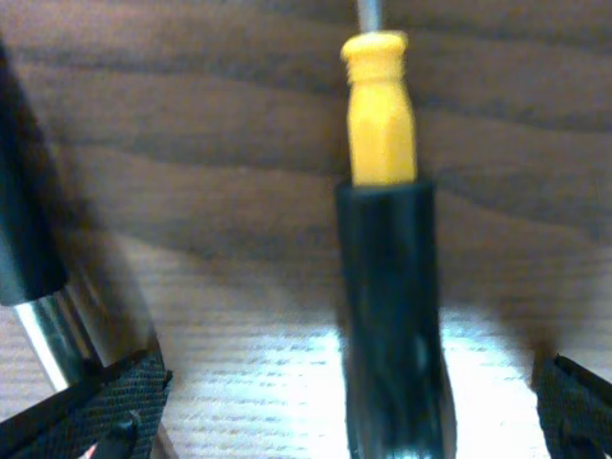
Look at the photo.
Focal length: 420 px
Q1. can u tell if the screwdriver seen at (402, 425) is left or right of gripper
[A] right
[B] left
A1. A

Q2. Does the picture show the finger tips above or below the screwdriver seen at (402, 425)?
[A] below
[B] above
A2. B

